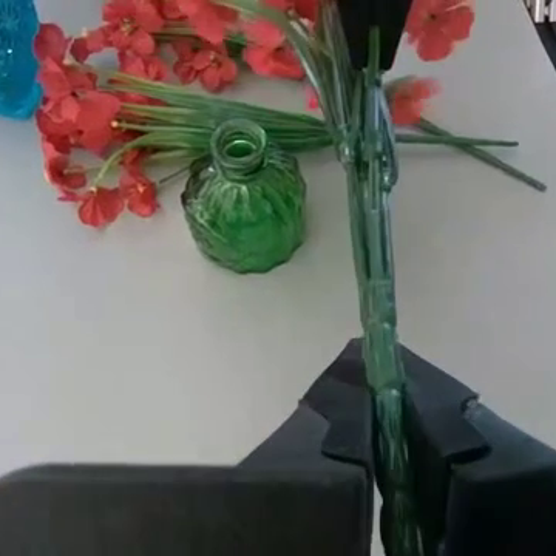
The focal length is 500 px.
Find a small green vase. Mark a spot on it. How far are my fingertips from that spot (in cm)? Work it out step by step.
Where the fingertips would meet: at (371, 370), depth ~ 11.0 cm
Small green vase: at (244, 190), depth ~ 24.3 cm
Ahead = object depth - fingertip depth = 24.3 - 11.0 = 13.3 cm
Right of the fingertips ~ -4.9 cm
Down from the fingertips ~ -6.4 cm
Straight-line distance = sqrt(ahead**2 + right**2 + down**2) = sqrt(13.3**2 + (-4.9)**2 + (-6.4)**2) = 15.6 cm
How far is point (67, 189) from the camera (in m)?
0.29
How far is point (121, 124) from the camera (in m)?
0.28
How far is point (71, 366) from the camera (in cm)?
26.2
